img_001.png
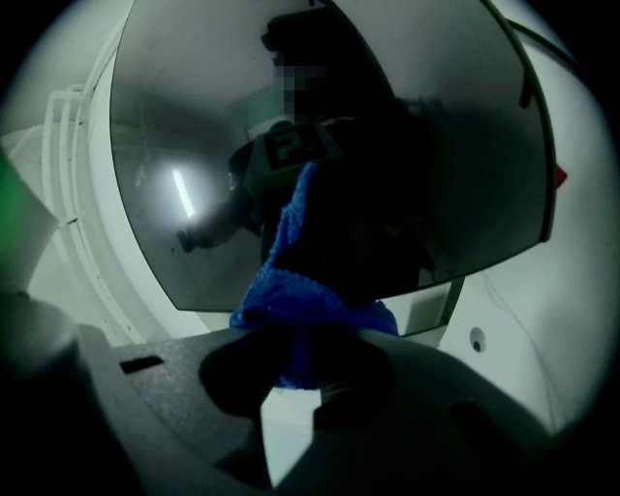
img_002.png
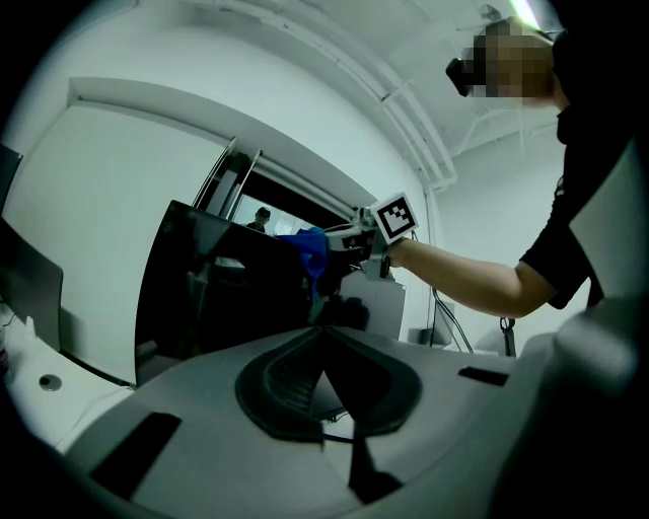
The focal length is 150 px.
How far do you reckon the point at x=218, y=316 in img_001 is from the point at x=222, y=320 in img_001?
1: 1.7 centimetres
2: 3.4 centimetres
2
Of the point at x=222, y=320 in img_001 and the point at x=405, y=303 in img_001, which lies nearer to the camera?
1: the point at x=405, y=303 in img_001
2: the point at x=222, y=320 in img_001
1
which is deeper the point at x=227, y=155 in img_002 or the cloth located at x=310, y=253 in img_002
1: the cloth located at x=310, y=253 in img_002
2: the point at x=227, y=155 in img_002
2
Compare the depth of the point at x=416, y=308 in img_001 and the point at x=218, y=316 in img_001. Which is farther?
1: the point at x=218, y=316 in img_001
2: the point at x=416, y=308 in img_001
1
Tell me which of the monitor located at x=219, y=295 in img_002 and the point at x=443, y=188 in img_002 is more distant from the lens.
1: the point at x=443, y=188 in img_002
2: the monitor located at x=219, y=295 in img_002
1
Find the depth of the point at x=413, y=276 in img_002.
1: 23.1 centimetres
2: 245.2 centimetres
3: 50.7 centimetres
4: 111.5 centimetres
4
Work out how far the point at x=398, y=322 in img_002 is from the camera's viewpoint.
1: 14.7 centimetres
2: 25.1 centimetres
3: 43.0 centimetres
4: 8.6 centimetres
3
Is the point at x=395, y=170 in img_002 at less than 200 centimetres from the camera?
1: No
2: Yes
2
